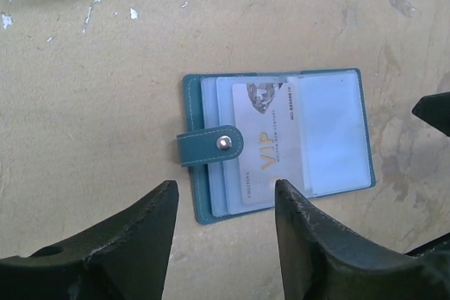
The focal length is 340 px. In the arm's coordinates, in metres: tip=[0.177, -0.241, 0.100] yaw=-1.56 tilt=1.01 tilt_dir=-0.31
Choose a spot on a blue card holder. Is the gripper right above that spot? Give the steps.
Blue card holder: pixel (198, 150)
Spot straight below the gripper: (172, 180)
Offset right in the picture ≈ 0.009 m
Offset up in the picture ≈ 0.020 m
Picture right, in the arm's axes = (cos(yaw), sin(yaw)) = (cos(-1.56), sin(-1.56)) = (0.011, -1.000)
Picture up, in the arm's axes = (-sin(yaw), cos(yaw)) = (1.000, 0.011)
Move = offset right × picture right + offset up × picture up = 0.009 × (0.011, -1.000) + 0.020 × (1.000, 0.011) = (0.020, -0.009) m
Target = tip + move = (0.177, -0.241) + (0.020, -0.009) = (0.197, -0.250) m
Length of the move = √(0.020² + (-0.009)²) = 0.022 m
Lined up (within 0.02 m)? 0.022 ≥ 0.02, so no
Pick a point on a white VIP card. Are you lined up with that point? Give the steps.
White VIP card: pixel (267, 111)
Spot straight below the gripper: (172, 180)
Offset right in the picture ≈ 0.066 m
Offset up in the picture ≈ 0.050 m
Picture right, in the arm's axes = (cos(yaw), sin(yaw)) = (cos(-1.56), sin(-1.56)) = (0.011, -1.000)
Picture up, in the arm's axes = (-sin(yaw), cos(yaw)) = (1.000, 0.011)
Move = offset right × picture right + offset up × picture up = 0.066 × (0.011, -1.000) + 0.050 × (1.000, 0.011) = (0.051, -0.065) m
Target = tip + move = (0.177, -0.241) + (0.051, -0.065) = (0.228, -0.306) m
Length of the move = √(0.051² + (-0.065)²) = 0.083 m
Lined up (within 0.02 m)? 0.083 ≥ 0.02, so no
